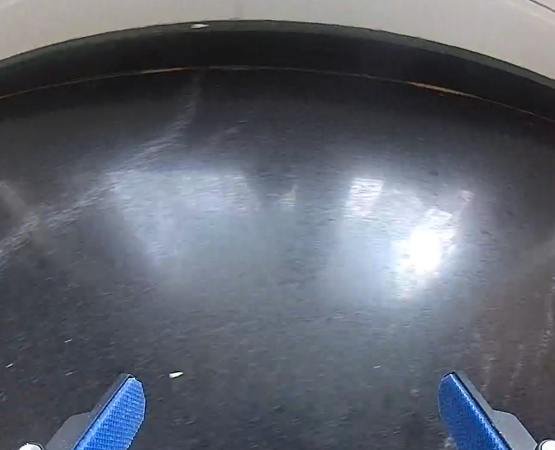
(1) camera to point (307, 276) distance pls
Report lengths in centimetres. Just the number.
Solution: 23.2
(2) What's the difference between how far point (412, 56) is and how far point (177, 436) is from the camera, in centimetres? Just the number.
Solution: 12.6
(3) I'd like the distance from the camera to point (233, 150). Report lengths in centimetres. Just the number.
Solution: 28.7
